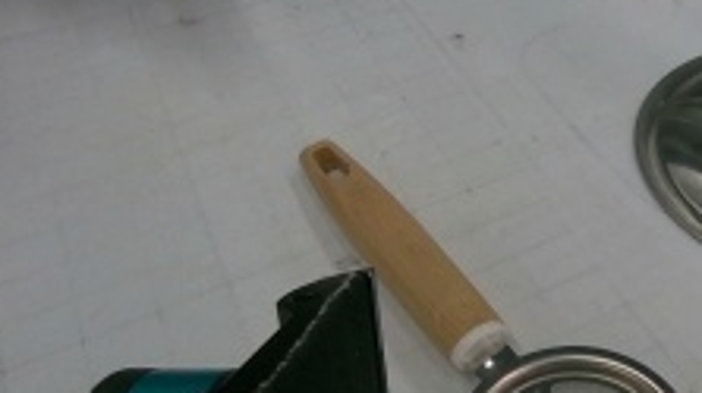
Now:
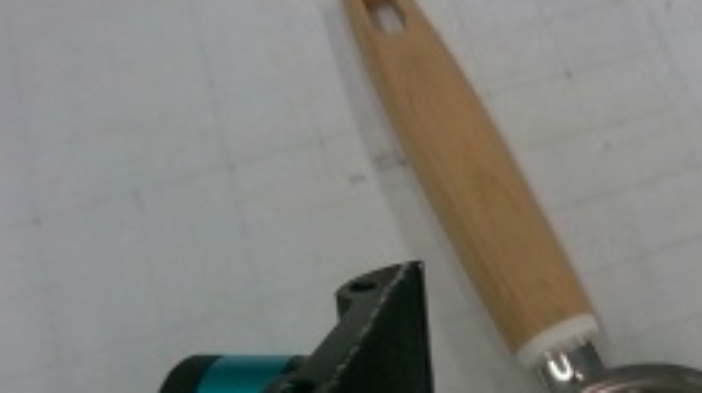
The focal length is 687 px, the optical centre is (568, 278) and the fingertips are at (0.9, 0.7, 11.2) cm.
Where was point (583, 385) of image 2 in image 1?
[505, 370]
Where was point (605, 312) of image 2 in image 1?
[515, 329]
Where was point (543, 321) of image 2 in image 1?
[466, 327]
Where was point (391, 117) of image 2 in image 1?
[345, 231]
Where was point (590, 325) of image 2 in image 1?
[501, 327]
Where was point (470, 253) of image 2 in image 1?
[409, 297]
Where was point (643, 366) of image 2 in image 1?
[548, 350]
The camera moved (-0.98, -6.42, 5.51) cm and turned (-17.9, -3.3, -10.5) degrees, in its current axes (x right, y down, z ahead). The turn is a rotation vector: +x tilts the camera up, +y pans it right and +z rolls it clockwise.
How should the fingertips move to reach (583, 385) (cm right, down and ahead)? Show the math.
In image 1: (505, 370)
Lens distortion: small
With the camera's turn undone = (505, 370) rotated by (17.9, 3.3, 10.5) degrees = (549, 145)
Parallax in y = 145 - 385 = -240 px
Pixels from centre = 145 - 278 = -133 px
Depth = (focal length * move down - pixels from centre * move ahead) / parallax = (687 * (-6.42) - (-133) * 5.51) / (-240) = (-4410.54 - (-732.83)) / (-240) = -3677.71 / (-240) = 15.3 cm
Right of the camera = (x - centre x) * depth / focal length = (583 - 568) * 15.3 / 687 = 0.3 cm
Down from the camera = (y - centre y) * depth / focal length = (385 - 278) * 15.3 / 687 = 2.4 cm
Offset = (right, down, depth) - fingertips = (0.3, 2.4, 15.3) - (0.9, 0.7, 11.2) = (-0.6, 1.7, 4.1) cm
Between the fingers? no
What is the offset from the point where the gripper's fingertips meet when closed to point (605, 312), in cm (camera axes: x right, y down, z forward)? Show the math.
In image 1: (515, 329)
Lens distortion: small
With the camera's turn undone = (515, 329) rotated by (17.9, 3.3, 10.5) degrees = (565, 105)
Parallax in y = 105 - 312 = -207 px
Pixels from centre = 105 - 278 = -173 px
Depth = (focal length * move down - pixels from centre * move ahead) / parallax = (687 * (-6.42) - (-173) * 5.51) / (-207) = (-4410.54 - (-953.23)) / (-207) = -3457.31 / (-207) = 16.7 cm
Right of the camera = (x - centre x) * depth / focal length = (605 - 568) * 16.7 / 687 = 0.9 cm
Down from the camera = (y - centre y) * depth / focal length = (312 - 278) * 16.7 / 687 = 0.8 cm
Offset = (right, down, depth) - fingertips = (0.9, 0.8, 16.7) - (0.9, 0.7, 11.2) = (0.0, 0.1, 5.5) cm
Between the fingers? no
